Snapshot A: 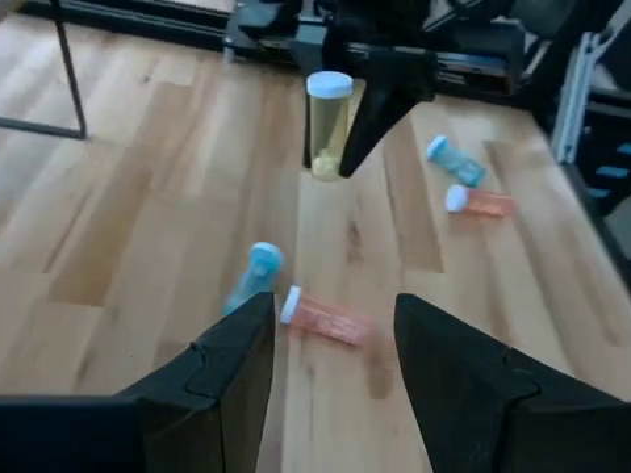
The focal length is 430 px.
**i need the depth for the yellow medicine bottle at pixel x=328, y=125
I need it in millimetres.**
Approx. 265 millimeters.

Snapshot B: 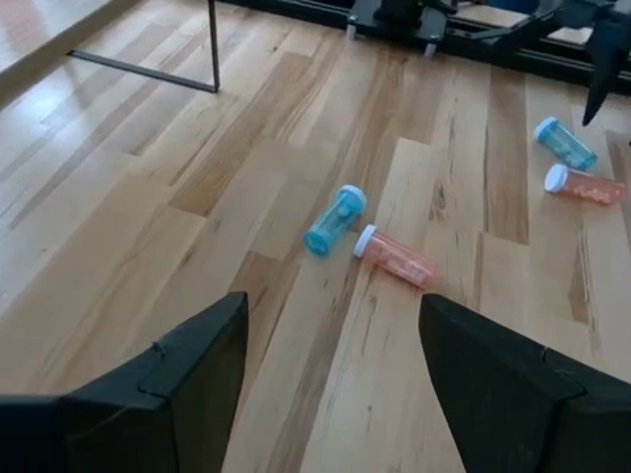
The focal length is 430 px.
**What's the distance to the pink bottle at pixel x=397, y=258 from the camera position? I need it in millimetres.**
Approx. 328 millimeters.

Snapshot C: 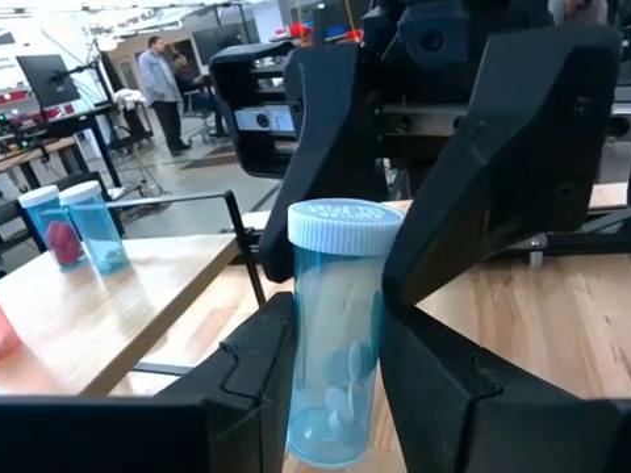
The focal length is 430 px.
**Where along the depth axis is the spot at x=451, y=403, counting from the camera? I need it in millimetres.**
Approx. 66 millimeters.

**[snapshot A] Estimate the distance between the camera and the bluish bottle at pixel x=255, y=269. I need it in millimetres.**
Approx. 315 millimeters.

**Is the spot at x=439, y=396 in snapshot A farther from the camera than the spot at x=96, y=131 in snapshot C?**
No.

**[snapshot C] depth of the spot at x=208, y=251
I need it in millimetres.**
Approx. 295 millimeters.

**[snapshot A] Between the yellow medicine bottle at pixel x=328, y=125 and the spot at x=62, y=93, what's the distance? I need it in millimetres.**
Approx. 319 millimeters.

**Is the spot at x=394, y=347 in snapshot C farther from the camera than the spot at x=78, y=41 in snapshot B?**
No.

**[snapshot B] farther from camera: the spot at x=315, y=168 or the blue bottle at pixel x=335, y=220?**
The spot at x=315, y=168.

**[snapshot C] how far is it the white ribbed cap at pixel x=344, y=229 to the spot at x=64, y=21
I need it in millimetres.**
Approx. 5385 millimeters.

